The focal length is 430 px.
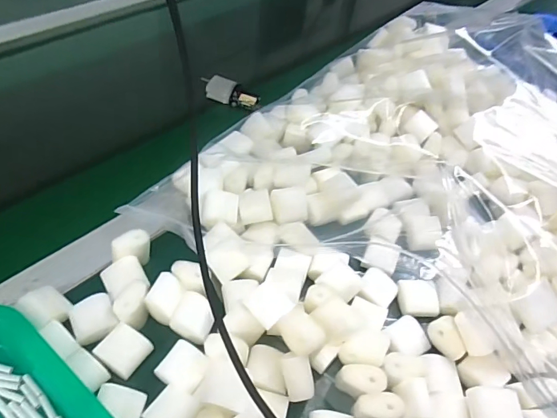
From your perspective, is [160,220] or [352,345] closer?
[352,345]

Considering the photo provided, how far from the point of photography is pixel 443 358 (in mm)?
371

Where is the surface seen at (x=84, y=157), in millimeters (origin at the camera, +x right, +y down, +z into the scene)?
(-457, -119, 1009)

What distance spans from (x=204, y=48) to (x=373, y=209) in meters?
0.90

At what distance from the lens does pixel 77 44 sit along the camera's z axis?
862mm

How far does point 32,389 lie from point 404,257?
362mm

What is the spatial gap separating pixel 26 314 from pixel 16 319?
14mm

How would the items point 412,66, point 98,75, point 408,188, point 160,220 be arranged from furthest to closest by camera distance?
point 98,75 > point 412,66 > point 408,188 > point 160,220

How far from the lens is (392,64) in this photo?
637 millimetres

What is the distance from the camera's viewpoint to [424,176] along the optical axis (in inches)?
20.80

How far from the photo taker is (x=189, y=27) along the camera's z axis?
1.15m

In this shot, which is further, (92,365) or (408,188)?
(408,188)

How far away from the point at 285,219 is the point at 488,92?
34.4 cm

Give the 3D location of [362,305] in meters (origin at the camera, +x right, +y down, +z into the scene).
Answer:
(0.078, 0.090, 0.398)

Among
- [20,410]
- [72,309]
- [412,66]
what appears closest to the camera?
[20,410]

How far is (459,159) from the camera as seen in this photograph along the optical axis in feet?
1.82

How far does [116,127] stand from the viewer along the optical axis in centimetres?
103.5

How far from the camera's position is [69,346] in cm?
33.5

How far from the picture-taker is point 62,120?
92.6cm

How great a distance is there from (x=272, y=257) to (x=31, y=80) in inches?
27.10

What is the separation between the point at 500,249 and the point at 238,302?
0.953 ft

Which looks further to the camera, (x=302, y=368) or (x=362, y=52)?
(x=362, y=52)

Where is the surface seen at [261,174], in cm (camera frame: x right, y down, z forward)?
(-2.0, -3.8, 48.5)
